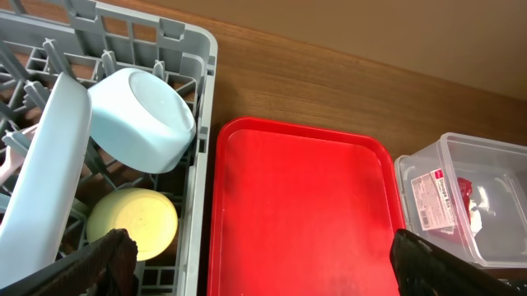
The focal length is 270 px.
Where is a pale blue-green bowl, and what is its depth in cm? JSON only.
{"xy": [141, 119], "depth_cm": 23.8}
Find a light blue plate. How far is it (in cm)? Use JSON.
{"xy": [41, 181], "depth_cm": 12.0}
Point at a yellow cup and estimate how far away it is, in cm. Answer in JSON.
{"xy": [135, 222], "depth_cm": 21.5}
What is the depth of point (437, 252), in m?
0.07
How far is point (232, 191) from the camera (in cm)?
36.1
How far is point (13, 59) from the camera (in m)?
0.29
